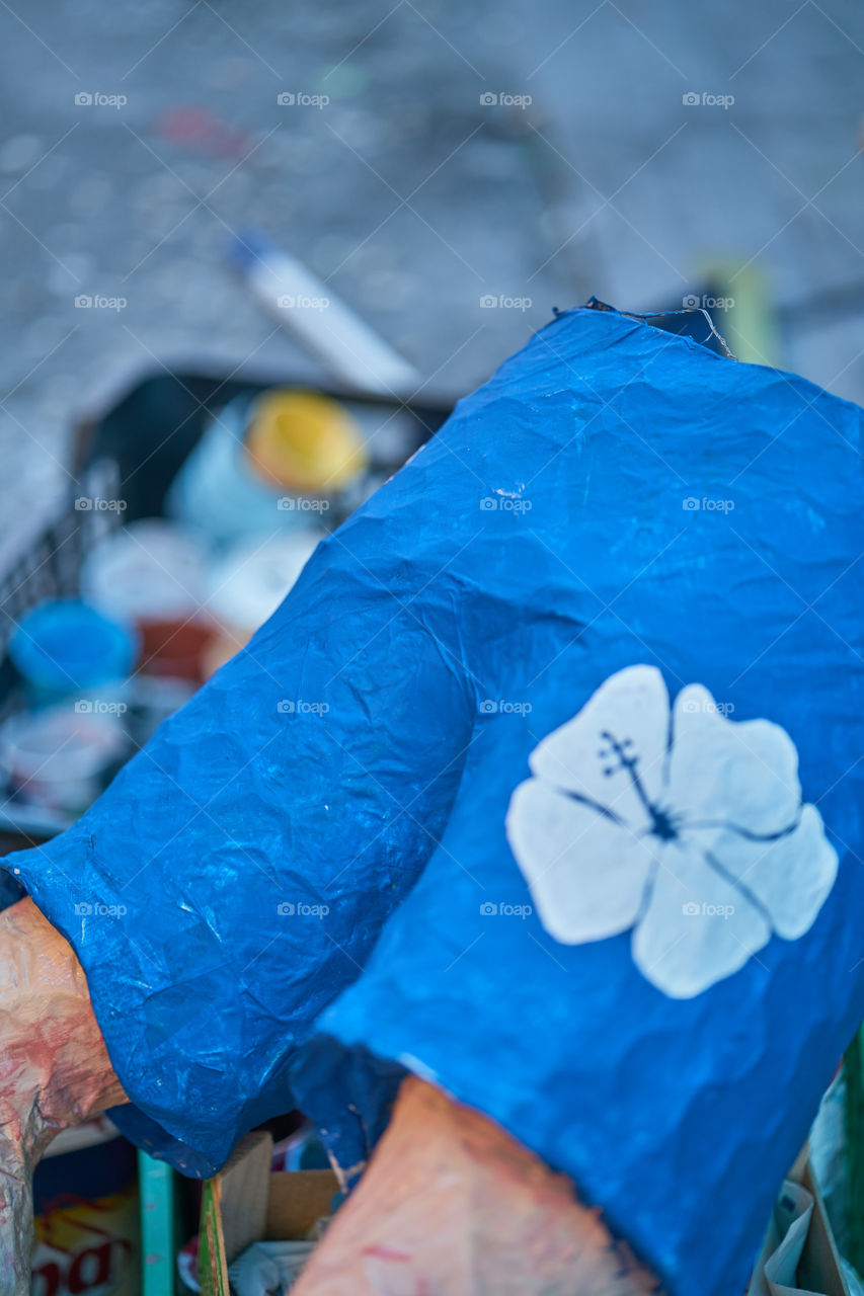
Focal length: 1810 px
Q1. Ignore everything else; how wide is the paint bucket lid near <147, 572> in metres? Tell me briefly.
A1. About 0.09 m.

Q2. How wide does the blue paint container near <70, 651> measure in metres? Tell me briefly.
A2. About 0.09 m across.

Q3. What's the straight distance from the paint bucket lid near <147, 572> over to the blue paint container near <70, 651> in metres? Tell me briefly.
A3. Roughly 0.12 m in a straight line.

